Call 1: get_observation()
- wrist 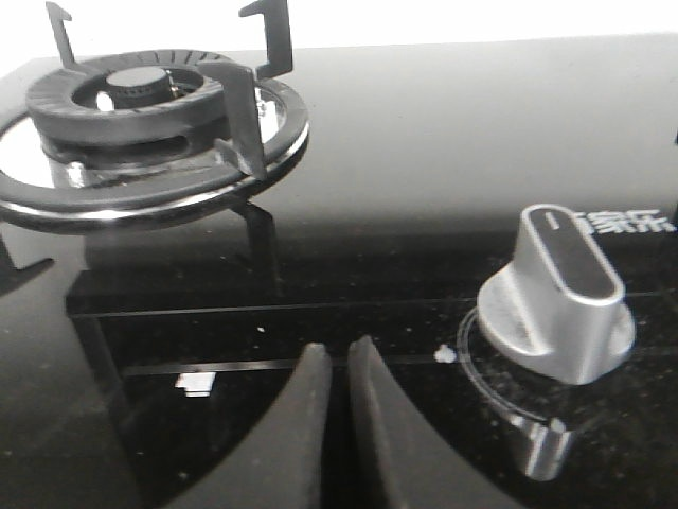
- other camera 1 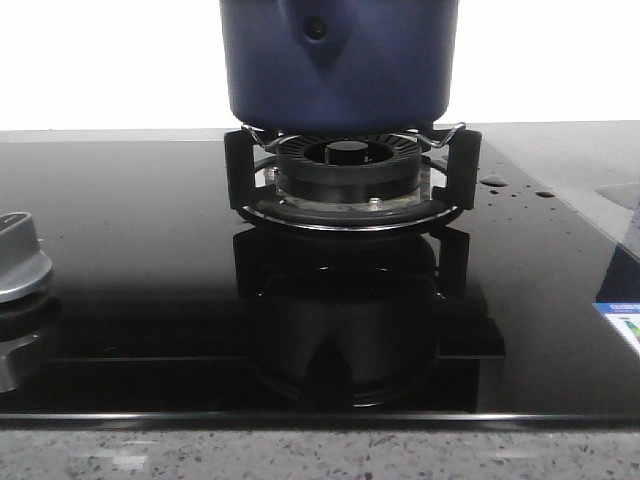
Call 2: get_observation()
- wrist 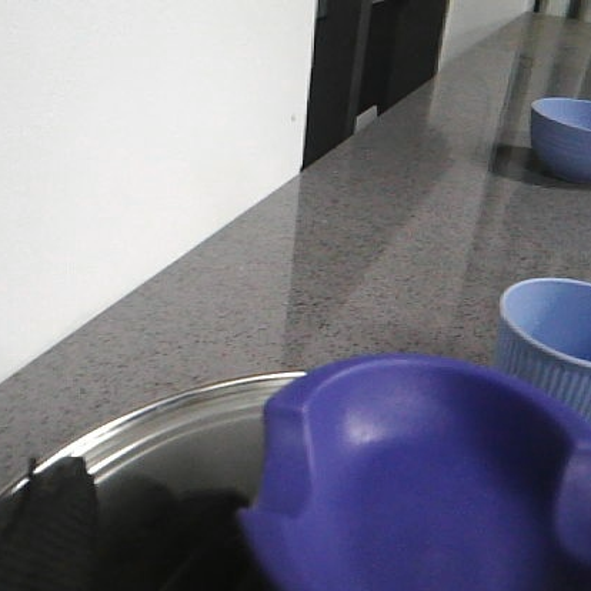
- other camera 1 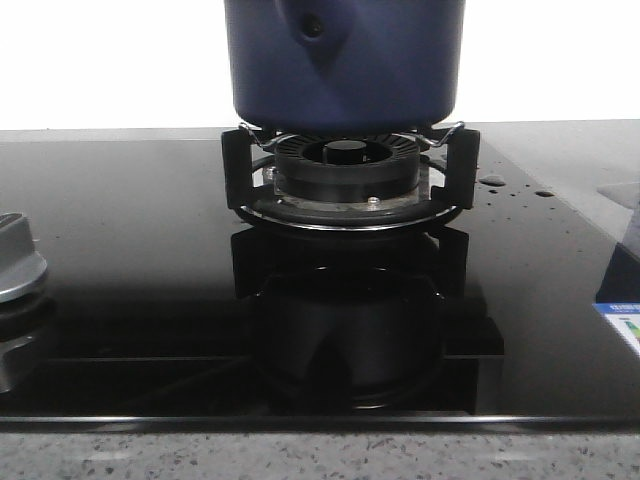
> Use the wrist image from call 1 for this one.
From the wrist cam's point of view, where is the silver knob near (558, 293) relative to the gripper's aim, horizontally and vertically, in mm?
55 millimeters right, 12 millimeters up
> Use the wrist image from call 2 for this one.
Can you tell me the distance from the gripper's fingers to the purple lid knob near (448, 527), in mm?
About 18 millimeters
